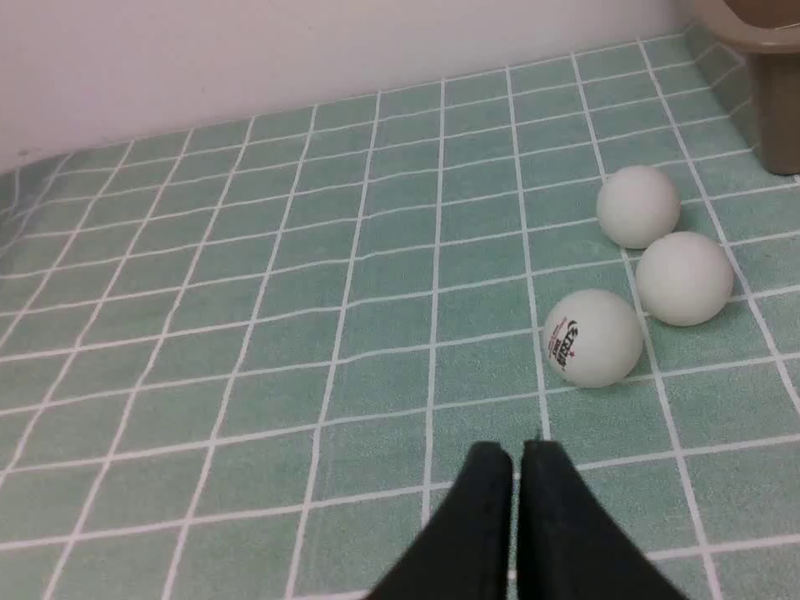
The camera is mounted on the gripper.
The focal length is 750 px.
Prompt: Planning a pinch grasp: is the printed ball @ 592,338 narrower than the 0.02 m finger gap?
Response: no

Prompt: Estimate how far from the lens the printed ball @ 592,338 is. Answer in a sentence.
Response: The distance between the lens and the printed ball @ 592,338 is 0.295 m.

